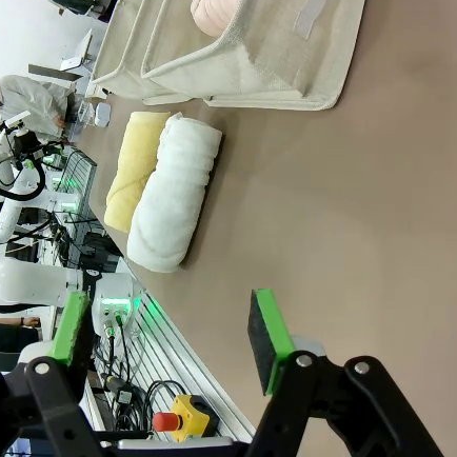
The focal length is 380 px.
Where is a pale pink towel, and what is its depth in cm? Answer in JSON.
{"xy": [214, 4], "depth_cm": 43.7}
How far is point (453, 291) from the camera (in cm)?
20.3
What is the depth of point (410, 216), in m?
0.247
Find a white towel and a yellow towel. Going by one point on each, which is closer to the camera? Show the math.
White towel: pixel (165, 219), depth ≈ 49.3 cm
Yellow towel: pixel (137, 161), depth ≈ 64.8 cm
Depths: 49.3 < 64.8
Closer: white towel
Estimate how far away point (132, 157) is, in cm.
65.1
